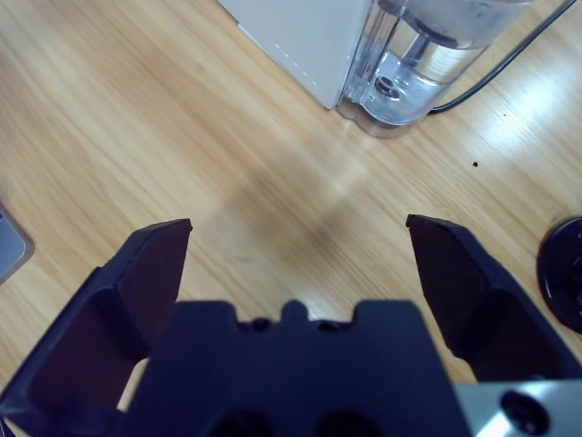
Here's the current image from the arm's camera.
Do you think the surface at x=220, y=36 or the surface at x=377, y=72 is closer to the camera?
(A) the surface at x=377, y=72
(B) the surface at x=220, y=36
A
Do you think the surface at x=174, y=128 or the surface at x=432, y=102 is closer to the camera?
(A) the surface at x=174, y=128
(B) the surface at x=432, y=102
B
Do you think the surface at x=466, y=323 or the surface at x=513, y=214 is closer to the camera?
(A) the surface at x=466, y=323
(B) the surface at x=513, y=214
A
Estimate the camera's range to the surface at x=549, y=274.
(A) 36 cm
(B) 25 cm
B
